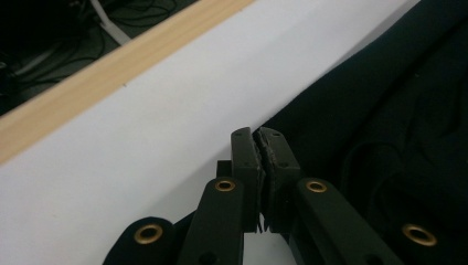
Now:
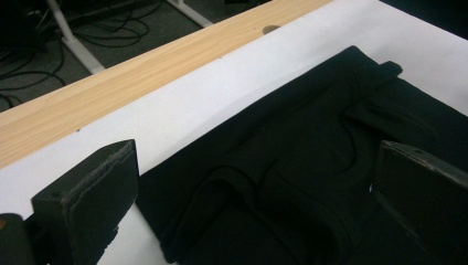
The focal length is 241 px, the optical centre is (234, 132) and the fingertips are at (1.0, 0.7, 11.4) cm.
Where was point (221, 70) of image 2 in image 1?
[243, 21]
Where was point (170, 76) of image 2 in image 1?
[197, 34]
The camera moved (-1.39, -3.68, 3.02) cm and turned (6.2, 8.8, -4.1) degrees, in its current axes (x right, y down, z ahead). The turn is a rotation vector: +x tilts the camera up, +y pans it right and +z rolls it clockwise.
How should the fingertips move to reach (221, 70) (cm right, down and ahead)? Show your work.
In image 1: (243, 21)
Lens distortion: small
Without the rotation = (243, 21) rotated by (-6.2, -8.8, 4.1) degrees = (213, 50)
Disparity in y = 50 - 70 = -20 px
Pixels from centre = 50 - 132 = -82 px
Depth = (focal length * move down - pixels from centre * move ahead) / disparity = (241 * (-3.68) - (-82) * 3.02) / (-20) = (-886.88 - (-247.64)) / (-20) = -639.24 / (-20) = 32.0 cm
Right of the camera = (x - centre x) * depth / focal length = (221 - 234) * 32.0 / 241 = -1.7 cm
Down from the camera = (y - centre y) * depth / focal length = (70 - 132) * 32.0 / 241 = -8.2 cm
From the fingertips = (right, down, depth) - fingertips = (-1.7, -8.2, 32.0) - (1.0, 0.7, 11.4) = (-2.7, -8.9, 20.6) cm
Between the fingers? no
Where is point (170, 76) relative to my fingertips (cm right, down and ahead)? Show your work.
In image 1: (197, 34)
Lens distortion: small
Without the rotation = (197, 34) rotated by (-6.2, -8.8, 4.1) degrees = (166, 57)
Disparity in y = 57 - 76 = -19 px
Pixels from centre = 57 - 132 = -75 px
Depth = (focal length * move down - pixels from centre * move ahead) / disparity = (241 * (-3.68) - (-75) * 3.02) / (-19) = (-886.88 - (-226.5)) / (-19) = -660.38 / (-19) = 34.8 cm
Right of the camera = (x - centre x) * depth / focal length = (170 - 234) * 34.8 / 241 = -9.2 cm
Down from the camera = (y - centre y) * depth / focal length = (76 - 132) * 34.8 / 241 = -8.1 cm
From the fingertips = (right, down, depth) - fingertips = (-9.2, -8.1, 34.8) - (1.0, 0.7, 11.4) = (-10.2, -8.8, 23.4) cm
Between the fingers? no
